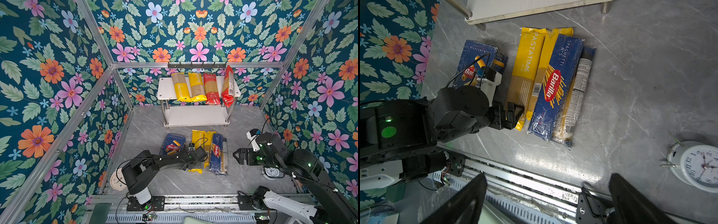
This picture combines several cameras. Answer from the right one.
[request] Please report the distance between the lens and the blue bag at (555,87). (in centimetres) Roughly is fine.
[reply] About 32cm
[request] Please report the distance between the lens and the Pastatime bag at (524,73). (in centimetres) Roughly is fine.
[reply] About 40cm
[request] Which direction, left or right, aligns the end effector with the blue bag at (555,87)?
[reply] Right
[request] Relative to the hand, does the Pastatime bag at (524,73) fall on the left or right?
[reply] Left
